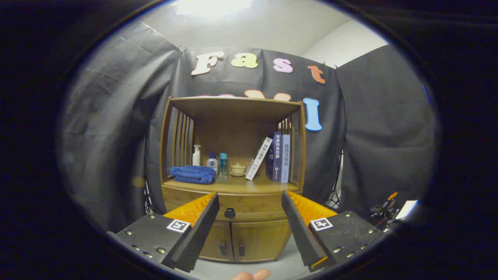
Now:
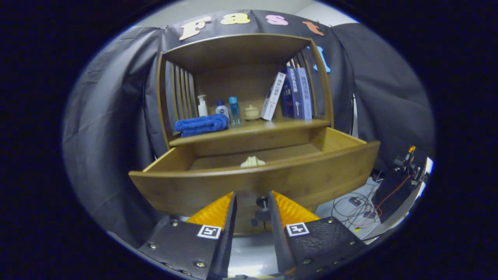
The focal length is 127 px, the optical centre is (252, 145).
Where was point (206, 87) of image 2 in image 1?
[203, 136]
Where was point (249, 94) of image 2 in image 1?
[239, 150]
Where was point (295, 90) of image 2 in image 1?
[277, 156]
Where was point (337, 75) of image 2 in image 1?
[327, 132]
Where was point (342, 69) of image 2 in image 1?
[334, 123]
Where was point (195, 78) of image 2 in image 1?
[195, 124]
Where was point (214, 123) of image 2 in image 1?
[202, 178]
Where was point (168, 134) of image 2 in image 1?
[164, 175]
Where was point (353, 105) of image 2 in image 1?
[341, 159]
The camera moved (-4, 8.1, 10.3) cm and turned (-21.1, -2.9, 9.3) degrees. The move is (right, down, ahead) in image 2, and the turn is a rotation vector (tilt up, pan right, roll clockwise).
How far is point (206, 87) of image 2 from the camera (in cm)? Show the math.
In image 1: (203, 136)
Lens distortion: too large to triangulate
Depth by eye ≈ 61.1 cm
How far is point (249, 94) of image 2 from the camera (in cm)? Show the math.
In image 1: (239, 150)
Lens distortion: too large to triangulate
Depth by eye ≈ 64.7 cm
